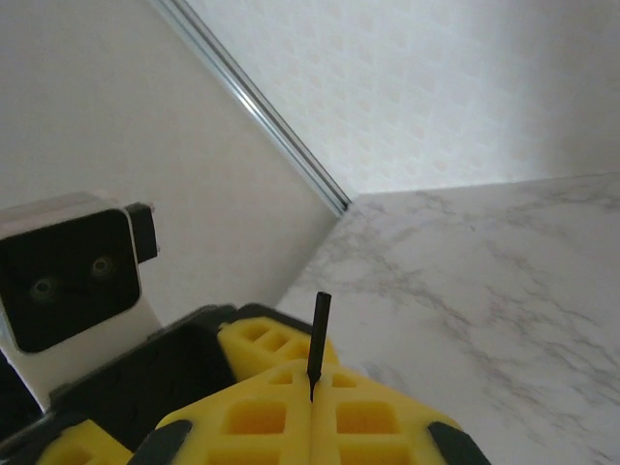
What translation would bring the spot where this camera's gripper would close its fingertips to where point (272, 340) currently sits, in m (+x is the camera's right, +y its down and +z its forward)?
(-0.015, 0.003, 0.051)

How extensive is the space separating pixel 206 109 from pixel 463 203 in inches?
19.91

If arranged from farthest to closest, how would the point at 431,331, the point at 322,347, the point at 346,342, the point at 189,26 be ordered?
the point at 189,26 > the point at 346,342 > the point at 431,331 > the point at 322,347

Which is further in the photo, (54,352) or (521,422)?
(521,422)

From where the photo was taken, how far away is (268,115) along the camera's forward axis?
0.794 m

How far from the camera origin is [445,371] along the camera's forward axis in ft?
1.371

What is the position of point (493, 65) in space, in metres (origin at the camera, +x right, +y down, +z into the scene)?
(0.212, -0.196, 0.435)

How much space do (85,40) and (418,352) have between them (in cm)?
70.3

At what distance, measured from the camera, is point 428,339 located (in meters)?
0.462

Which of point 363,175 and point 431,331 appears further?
point 363,175

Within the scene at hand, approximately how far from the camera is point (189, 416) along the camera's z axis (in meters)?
0.066

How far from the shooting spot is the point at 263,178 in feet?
2.681

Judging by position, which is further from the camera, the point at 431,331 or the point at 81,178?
the point at 81,178

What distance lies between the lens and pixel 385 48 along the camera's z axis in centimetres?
50.5

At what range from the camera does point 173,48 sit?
703 mm

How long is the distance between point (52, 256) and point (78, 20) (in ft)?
2.237

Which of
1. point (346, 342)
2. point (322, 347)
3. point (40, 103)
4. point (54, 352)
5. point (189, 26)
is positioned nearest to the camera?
point (322, 347)

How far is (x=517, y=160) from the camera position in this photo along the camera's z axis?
0.521 meters

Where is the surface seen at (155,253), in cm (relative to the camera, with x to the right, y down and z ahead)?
(-6.1, 0.7, 15.1)

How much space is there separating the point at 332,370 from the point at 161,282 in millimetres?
684

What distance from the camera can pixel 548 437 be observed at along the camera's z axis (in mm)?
314

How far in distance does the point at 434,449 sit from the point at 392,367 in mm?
439

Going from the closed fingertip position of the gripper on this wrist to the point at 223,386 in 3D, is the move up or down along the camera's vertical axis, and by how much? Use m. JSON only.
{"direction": "down", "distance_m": 0.027}

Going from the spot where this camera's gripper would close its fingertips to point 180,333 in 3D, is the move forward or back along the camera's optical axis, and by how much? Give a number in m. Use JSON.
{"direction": "forward", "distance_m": 0.062}

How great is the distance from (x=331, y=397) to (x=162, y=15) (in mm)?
802

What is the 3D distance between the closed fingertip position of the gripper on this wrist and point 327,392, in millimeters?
20

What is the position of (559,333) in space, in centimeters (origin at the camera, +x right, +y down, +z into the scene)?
(24.2, 9.5, 36.6)
